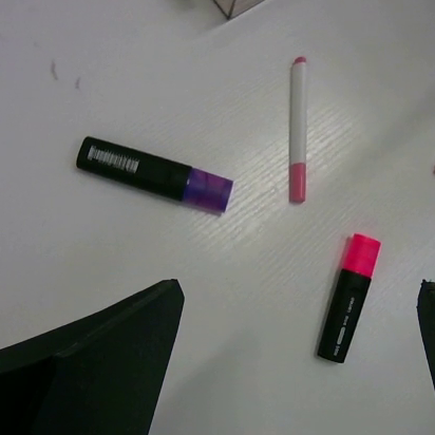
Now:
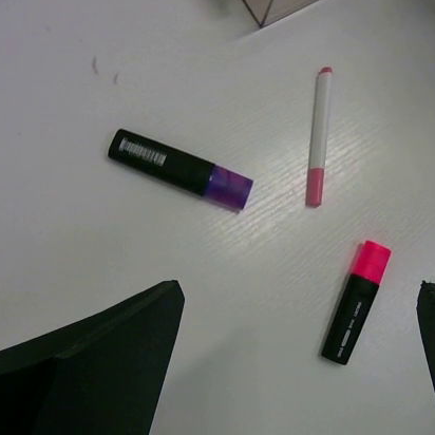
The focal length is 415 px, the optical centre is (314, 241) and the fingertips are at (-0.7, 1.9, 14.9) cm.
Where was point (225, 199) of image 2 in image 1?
[205, 203]
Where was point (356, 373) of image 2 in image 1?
[353, 370]
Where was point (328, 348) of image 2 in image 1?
[324, 347]
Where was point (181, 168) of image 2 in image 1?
[156, 173]
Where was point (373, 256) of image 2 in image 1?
[362, 249]
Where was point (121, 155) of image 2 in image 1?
[91, 164]
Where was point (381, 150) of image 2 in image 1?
[363, 139]
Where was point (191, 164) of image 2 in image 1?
[166, 168]
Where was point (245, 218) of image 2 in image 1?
[227, 220]
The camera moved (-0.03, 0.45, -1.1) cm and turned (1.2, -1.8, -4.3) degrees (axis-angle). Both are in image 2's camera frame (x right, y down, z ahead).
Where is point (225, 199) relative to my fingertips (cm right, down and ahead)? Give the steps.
In image 1: (205, 203)
Lens distortion: small
Without the rotation = (205, 203) rotated by (-1.2, 1.8, 4.3) degrees = (222, 204)
Shift in y = 204 - 199 = 5 px, too small to triangulate
Estimated depth ~ 31.8 cm
Right of the camera = (x - centre x) * depth / focal length = (225 - 314) * 31.8 / 415 = -6.8 cm
Down from the camera = (y - centre y) * depth / focal length = (199 - 241) * 31.8 / 415 = -3.2 cm
From the fingertips = (right, down, depth) - fingertips = (-6.8, -3.2, 31.8) - (-0.7, 1.9, 14.9) = (-6.1, -5.1, 16.9) cm
Between the fingers? no
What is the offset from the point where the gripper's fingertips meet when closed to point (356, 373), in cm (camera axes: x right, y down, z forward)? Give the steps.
In image 1: (353, 370)
Lens distortion: small
Without the rotation = (353, 370) rotated by (-1.2, 1.8, 4.3) degrees = (356, 383)
Shift in y = 383 - 373 = 10 px
Pixels from centre = 383 - 241 = 142 px
Depth = (focal length * move down - pixels from centre * move ahead) / shift = (415 * 0.45 - 142 * (-1.1)) / 10 = (186.75 - (-156.2)) / 10 = 342.95 / 10 = 34.3 cm
Right of the camera = (x - centre x) * depth / focal length = (356 - 314) * 34.3 / 415 = 3.5 cm
Down from the camera = (y - centre y) * depth / focal length = (373 - 241) * 34.3 / 415 = 10.9 cm
From the fingertips = (right, down, depth) - fingertips = (3.5, 10.9, 34.3) - (-0.7, 1.9, 14.9) = (4.2, 9.0, 19.4) cm
Between the fingers? no
